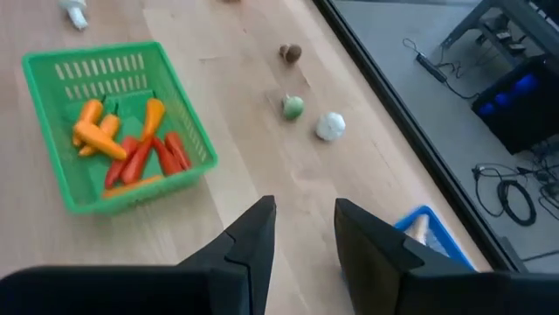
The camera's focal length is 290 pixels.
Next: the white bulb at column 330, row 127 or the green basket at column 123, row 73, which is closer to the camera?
the green basket
